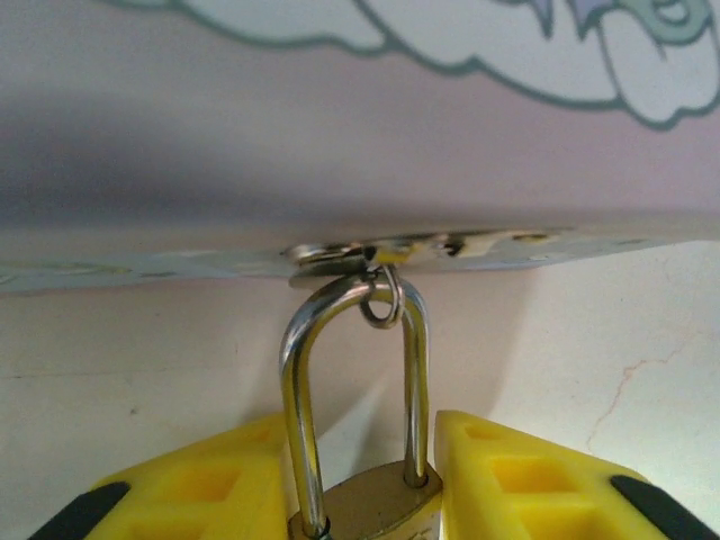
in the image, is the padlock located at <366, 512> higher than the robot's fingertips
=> No.
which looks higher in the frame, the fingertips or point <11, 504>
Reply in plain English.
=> The fingertips are higher in the frame.
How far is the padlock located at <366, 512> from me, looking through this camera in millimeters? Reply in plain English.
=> The depth is 78 mm.
